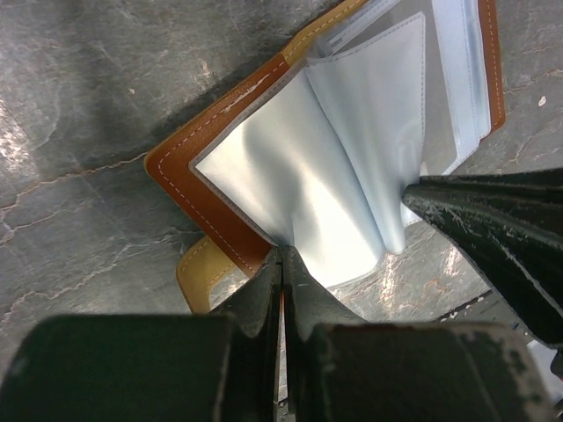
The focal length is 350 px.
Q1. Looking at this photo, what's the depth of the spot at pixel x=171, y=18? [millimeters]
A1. 101 millimeters

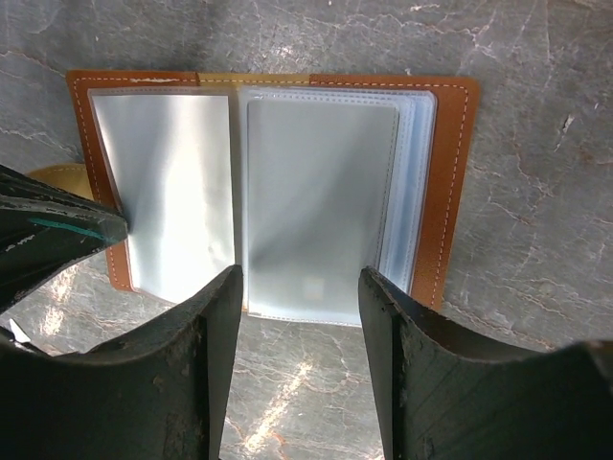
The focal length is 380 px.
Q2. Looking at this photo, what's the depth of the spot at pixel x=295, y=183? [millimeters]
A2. 146 millimeters

